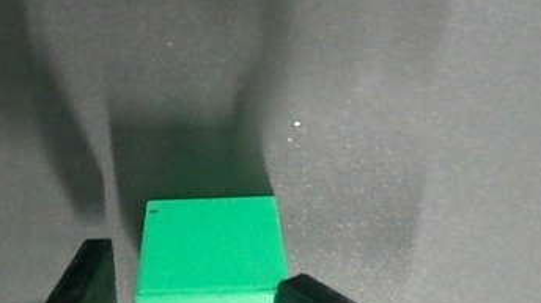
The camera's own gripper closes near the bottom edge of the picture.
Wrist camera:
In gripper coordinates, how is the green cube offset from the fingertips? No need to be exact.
0 in right, then 1 in up, then 1 in back
